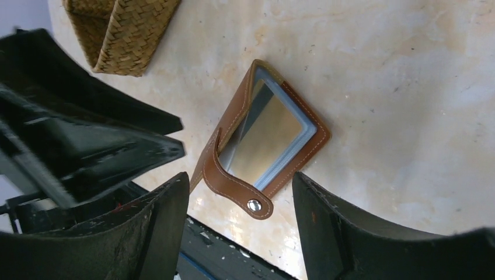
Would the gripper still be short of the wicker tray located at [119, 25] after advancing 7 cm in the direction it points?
yes
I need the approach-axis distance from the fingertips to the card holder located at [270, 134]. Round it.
approx. 2 in
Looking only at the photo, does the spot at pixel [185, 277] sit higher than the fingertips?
no
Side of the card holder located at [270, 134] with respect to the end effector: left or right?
right
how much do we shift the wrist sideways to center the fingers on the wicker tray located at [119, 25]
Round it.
left: 5 in
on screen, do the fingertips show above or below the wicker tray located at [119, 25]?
below
